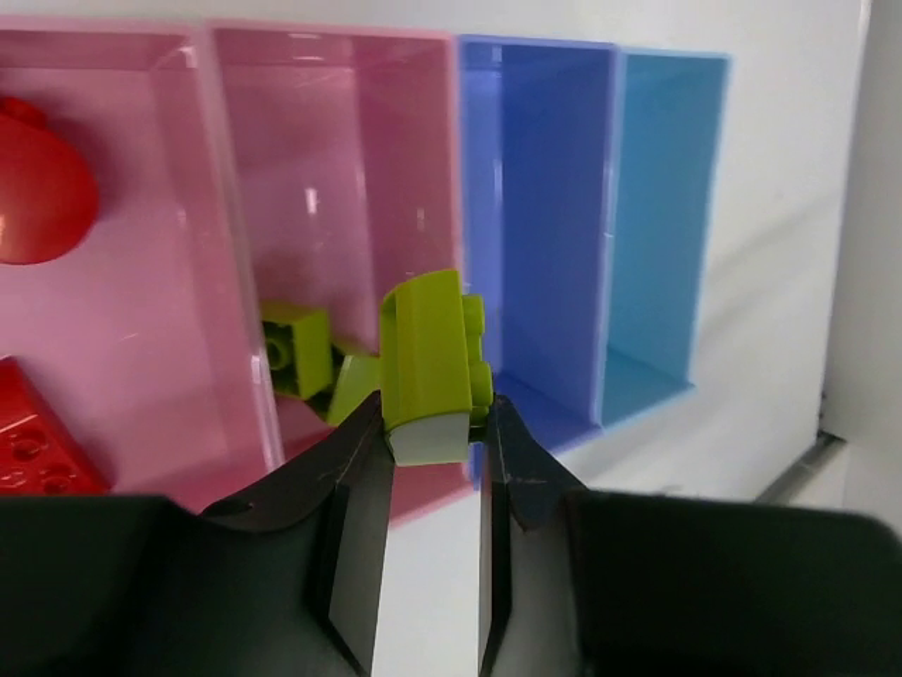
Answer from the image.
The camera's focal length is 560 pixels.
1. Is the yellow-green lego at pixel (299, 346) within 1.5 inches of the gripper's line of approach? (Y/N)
N.
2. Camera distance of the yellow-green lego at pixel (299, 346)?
8.1 inches.
